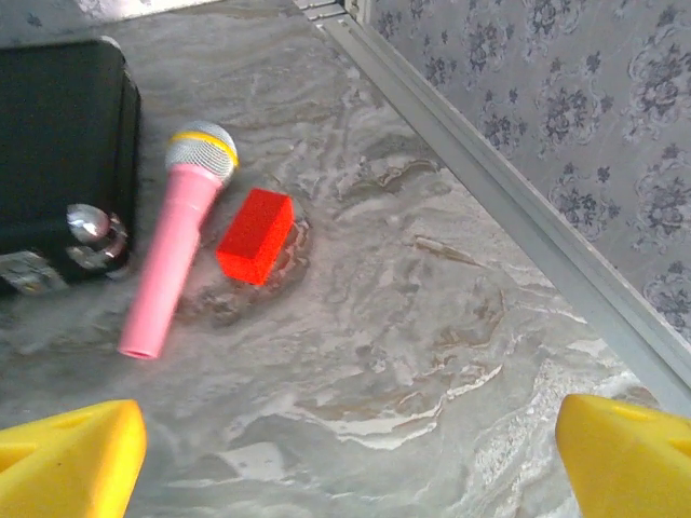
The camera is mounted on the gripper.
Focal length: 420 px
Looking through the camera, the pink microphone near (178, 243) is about 27cm away.
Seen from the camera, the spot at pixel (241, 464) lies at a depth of 23cm.
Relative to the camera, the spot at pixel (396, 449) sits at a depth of 23cm.
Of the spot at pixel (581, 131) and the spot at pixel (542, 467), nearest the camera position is the spot at pixel (542, 467).
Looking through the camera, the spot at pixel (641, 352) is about 29cm away.
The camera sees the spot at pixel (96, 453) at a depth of 8cm.
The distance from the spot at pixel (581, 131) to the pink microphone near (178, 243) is 32cm.
